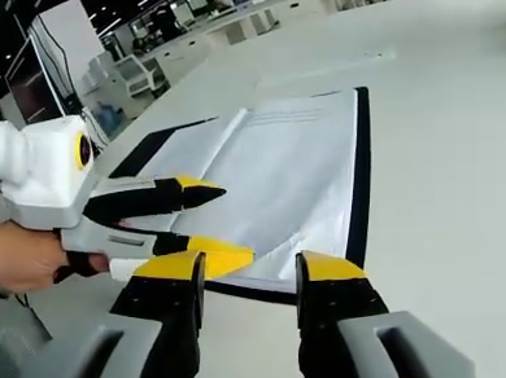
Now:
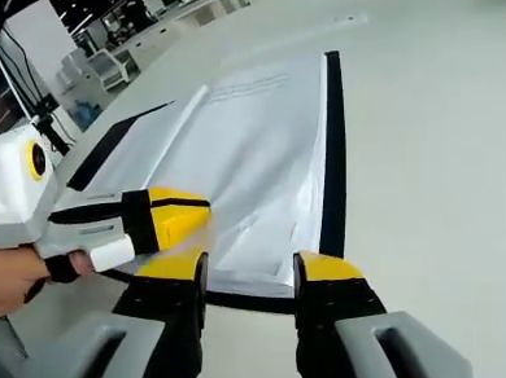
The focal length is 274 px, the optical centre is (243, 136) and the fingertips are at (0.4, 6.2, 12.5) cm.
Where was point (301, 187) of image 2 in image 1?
[334, 211]
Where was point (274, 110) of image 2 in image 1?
[308, 139]
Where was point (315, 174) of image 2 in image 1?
[344, 200]
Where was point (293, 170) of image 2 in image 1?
[325, 196]
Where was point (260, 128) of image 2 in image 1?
[295, 154]
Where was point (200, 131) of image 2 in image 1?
[240, 151]
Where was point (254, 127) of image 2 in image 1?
[291, 152]
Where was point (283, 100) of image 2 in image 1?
[317, 130]
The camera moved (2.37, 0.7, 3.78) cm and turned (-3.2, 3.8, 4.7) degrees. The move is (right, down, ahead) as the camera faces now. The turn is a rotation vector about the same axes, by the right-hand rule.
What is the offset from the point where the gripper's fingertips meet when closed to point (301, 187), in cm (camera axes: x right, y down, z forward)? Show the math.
Match in image 1: (334, 211)
Lens distortion: too large to triangulate
Estimated depth ≈ 18.0 cm
Right of the camera = (x - centre x) * depth / focal length = (301 - 243) * 18.0 / 274 = 3.8 cm
Down from the camera = (y - centre y) * depth / focal length = (187 - 136) * 18.0 / 274 = 3.4 cm
From the fingertips = (right, down, depth) - fingertips = (3.8, 3.4, 18.0) - (0.4, 6.2, 12.5) = (3.4, -2.8, 5.5) cm
Between the fingers? no
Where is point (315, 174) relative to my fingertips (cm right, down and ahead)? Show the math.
Match in image 1: (344, 200)
Lens distortion: too large to triangulate
Estimated depth ≈ 18.6 cm
Right of the camera ≈ 5.1 cm
Down from the camera ≈ 2.6 cm
From the fingertips = (right, down, depth) - fingertips = (5.1, 2.6, 18.6) - (0.4, 6.2, 12.5) = (4.7, -3.6, 6.1) cm
Between the fingers? no
